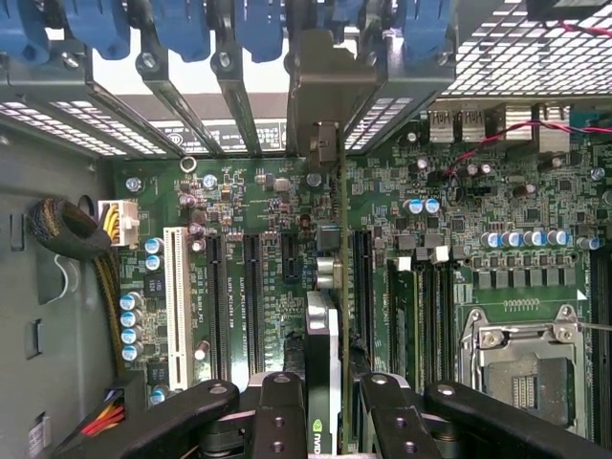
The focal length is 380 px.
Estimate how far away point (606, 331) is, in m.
0.223
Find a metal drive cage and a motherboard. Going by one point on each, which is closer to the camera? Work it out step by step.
Metal drive cage: at (447, 52), depth ≈ 10.5 cm
Motherboard: at (472, 258), depth ≈ 21.9 cm
Compare the depths: 10.5 < 21.9
Answer: metal drive cage
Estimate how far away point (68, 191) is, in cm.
17.4
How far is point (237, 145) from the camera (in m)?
0.187
